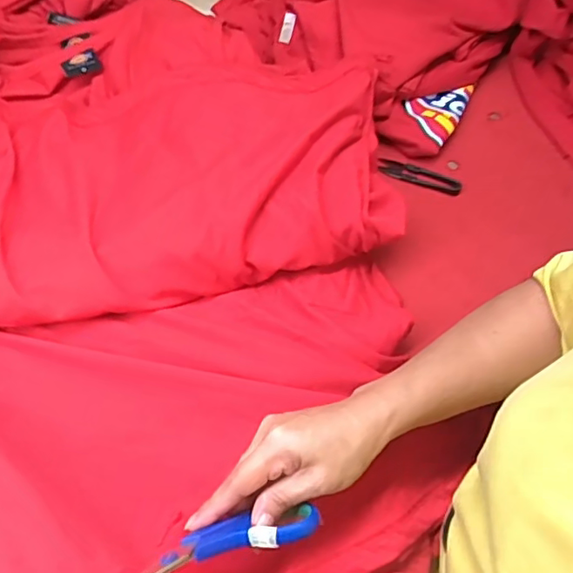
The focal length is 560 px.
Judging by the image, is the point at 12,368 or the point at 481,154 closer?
the point at 12,368

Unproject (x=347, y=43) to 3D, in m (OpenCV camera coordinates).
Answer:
(0.066, -0.264, 0.606)

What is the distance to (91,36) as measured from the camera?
0.636 metres

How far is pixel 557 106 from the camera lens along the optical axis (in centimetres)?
67.6

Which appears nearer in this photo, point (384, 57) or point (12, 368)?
point (12, 368)

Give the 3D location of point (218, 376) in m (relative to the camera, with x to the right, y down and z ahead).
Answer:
(-0.057, 0.075, 0.467)

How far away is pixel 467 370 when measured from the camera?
415 millimetres

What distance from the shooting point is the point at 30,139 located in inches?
22.41

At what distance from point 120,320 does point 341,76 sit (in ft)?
1.108

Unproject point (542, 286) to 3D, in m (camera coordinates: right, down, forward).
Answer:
(0.203, 0.000, 0.441)

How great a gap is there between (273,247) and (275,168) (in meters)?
0.079

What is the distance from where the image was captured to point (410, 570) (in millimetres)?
430

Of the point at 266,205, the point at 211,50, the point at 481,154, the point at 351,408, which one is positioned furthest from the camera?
the point at 481,154

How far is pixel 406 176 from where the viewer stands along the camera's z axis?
0.633m

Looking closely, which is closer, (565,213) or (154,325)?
(154,325)

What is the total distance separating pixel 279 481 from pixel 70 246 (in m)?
0.278

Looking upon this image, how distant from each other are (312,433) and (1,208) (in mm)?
357

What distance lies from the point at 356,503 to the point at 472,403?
11.9cm

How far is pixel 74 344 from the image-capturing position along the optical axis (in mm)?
490

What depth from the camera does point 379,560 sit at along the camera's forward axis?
1.359 feet

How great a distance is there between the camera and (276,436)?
367 millimetres

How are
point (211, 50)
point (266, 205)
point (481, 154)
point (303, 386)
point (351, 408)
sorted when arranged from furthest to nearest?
point (481, 154) > point (211, 50) > point (266, 205) > point (303, 386) > point (351, 408)

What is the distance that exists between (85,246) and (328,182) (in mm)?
228
